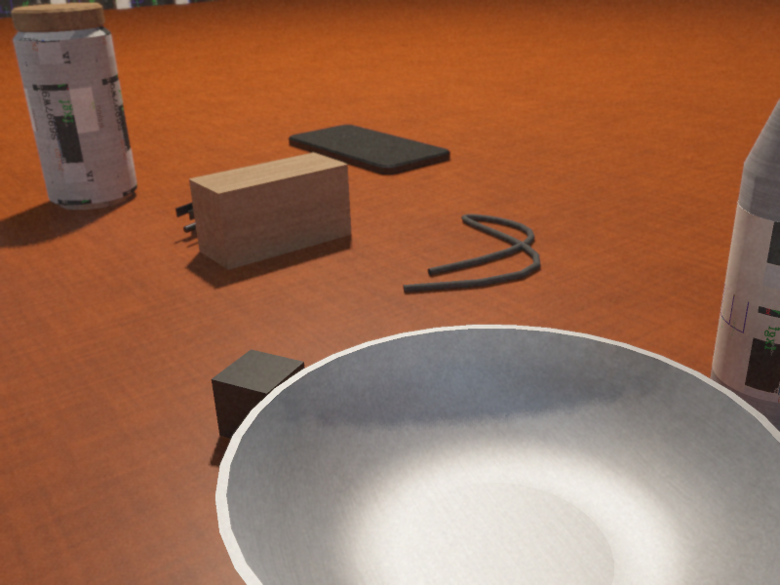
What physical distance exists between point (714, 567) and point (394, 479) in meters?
0.107

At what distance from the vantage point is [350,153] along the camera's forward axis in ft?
2.267

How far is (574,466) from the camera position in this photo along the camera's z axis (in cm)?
28.1

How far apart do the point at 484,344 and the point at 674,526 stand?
0.313ft

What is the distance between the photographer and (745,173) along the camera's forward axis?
0.286 meters

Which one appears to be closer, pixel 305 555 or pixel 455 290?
pixel 305 555

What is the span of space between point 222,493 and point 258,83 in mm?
956

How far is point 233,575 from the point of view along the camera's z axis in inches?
9.71

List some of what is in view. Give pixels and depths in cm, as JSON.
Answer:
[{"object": "jar", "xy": [75, 103], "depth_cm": 55.9}]

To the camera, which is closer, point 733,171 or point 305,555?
point 305,555

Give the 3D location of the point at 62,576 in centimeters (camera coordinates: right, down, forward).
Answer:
(-10.4, 9.1, 24.9)

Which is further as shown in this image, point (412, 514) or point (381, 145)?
point (381, 145)

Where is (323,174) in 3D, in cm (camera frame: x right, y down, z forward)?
(-4.3, -7.5, 49.7)

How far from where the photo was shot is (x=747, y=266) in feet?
0.950

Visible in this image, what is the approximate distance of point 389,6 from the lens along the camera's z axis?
222.4 cm

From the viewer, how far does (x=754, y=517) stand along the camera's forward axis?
228 millimetres

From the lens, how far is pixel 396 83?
1060mm

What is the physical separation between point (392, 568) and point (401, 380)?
7.8 cm
